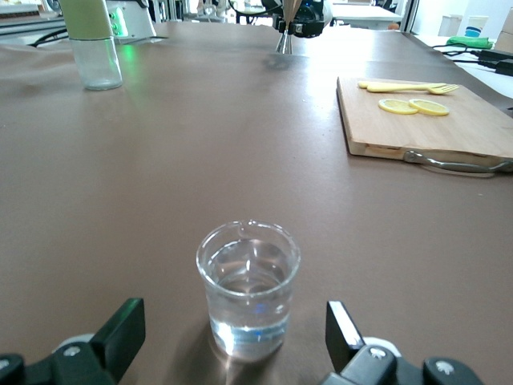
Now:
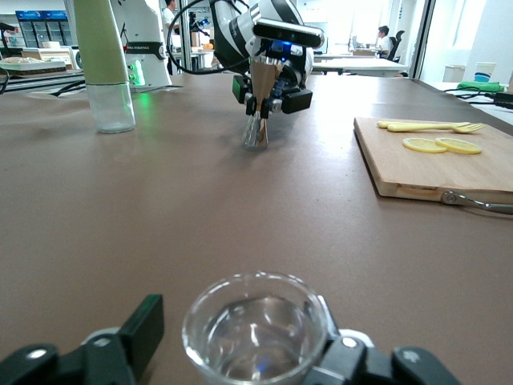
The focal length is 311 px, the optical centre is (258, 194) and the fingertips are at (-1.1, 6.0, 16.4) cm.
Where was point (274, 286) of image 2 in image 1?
[262, 232]
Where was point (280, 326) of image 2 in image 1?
[265, 260]
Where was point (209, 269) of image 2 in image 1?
[195, 230]
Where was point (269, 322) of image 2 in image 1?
[257, 256]
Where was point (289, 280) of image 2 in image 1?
[274, 228]
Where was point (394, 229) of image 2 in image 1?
[358, 185]
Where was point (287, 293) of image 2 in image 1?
[271, 237]
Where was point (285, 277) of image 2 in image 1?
[271, 226]
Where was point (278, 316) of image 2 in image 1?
[264, 253]
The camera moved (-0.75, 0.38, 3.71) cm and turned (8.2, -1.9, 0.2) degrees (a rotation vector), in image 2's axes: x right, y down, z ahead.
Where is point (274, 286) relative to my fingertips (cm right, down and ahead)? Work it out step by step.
Match in image 1: (262, 232)
Lens distortion: small
With the camera's turn undone = (262, 232) rotated by (-8.2, 1.9, -0.2) degrees = (273, 278)
Disparity in y = 278 - 286 = -8 px, too small to triangulate
Depth by eye ≈ 16.4 cm
Right of the camera = (x - centre x) × depth / focal length = (274 - 258) × 16.4 / 311 = 0.8 cm
Down from the camera = (y - centre y) × depth / focal length = (286 - 194) × 16.4 / 311 = 4.9 cm
Offset = (right, down, depth) - fingertips = (0.8, 4.9, 16.4) - (-1.1, 6.0, 16.4) = (1.9, -1.1, 0.0) cm
Would the fingertips close on that exact spot? maybe
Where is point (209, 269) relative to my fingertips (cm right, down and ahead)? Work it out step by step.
Match in image 1: (195, 230)
Lens distortion: small
With the camera's turn undone = (195, 230) rotated by (-8.2, 1.9, -0.2) degrees = (204, 276)
Disparity in y = 276 - 269 = 7 px, too small to triangulate
Depth by eye ≈ 21.8 cm
Right of the camera = (x - centre x) × depth / focal length = (209 - 258) × 21.8 / 311 = -3.4 cm
Down from the camera = (y - centre y) × depth / focal length = (269 - 194) × 21.8 / 311 = 5.3 cm
Offset = (right, down, depth) - fingertips = (-3.4, 5.3, 21.8) - (-1.1, 6.0, 16.4) = (-2.3, -0.7, 5.4) cm
Would the fingertips close on that exact spot? no
